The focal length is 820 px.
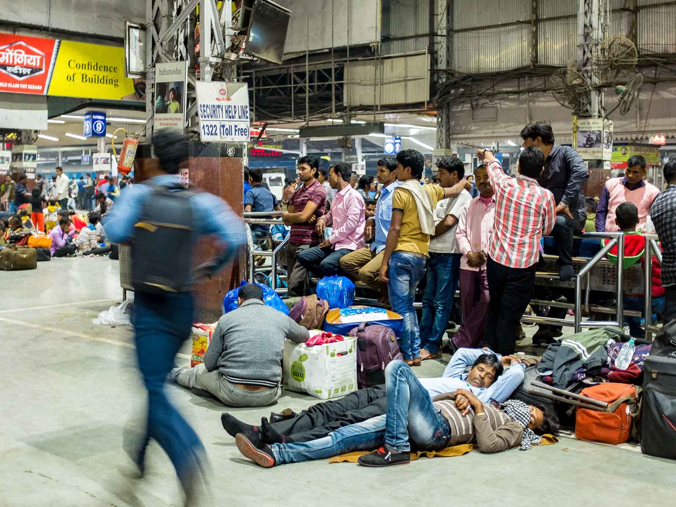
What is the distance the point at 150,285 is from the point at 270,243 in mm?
7808

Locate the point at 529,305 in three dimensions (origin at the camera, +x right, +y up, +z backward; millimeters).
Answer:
(1896, -512, -8151)

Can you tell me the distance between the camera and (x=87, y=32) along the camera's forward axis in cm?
2131

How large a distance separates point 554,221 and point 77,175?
50.4 m

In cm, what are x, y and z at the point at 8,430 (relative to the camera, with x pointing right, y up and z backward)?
(-223, -120, -551)

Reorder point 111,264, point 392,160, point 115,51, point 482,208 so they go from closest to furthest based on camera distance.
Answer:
1. point 482,208
2. point 392,160
3. point 111,264
4. point 115,51

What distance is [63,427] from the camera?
559 centimetres

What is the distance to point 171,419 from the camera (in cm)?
393

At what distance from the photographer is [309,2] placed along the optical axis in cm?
2357

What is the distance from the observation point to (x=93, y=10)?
21421 mm

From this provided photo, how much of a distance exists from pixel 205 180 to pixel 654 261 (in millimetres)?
4897

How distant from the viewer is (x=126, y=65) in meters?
10.6

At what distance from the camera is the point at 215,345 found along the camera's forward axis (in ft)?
19.4

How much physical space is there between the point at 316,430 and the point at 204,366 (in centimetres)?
159

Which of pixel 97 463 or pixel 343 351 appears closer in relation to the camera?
pixel 97 463

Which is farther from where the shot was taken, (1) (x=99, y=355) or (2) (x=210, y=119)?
(2) (x=210, y=119)

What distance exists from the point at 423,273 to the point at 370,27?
16.1 meters

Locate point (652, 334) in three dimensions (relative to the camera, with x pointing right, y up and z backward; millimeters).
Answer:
(2713, -700, -7095)

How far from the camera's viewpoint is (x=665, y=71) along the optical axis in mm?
19976

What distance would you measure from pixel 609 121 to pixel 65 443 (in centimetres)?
1389

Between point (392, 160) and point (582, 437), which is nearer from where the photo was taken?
point (582, 437)

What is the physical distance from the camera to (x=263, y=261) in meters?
11.5

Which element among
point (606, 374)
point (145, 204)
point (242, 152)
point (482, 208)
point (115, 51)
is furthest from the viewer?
point (115, 51)
